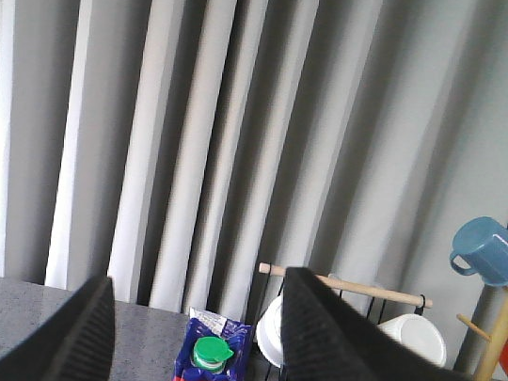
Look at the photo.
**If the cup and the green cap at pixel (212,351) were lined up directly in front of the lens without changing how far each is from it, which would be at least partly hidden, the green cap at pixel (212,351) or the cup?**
The cup.

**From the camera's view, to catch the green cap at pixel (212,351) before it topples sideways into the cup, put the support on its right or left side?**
Right.

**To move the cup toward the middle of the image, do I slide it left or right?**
Left.

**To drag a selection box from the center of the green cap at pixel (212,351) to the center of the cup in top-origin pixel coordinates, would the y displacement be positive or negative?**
Negative.

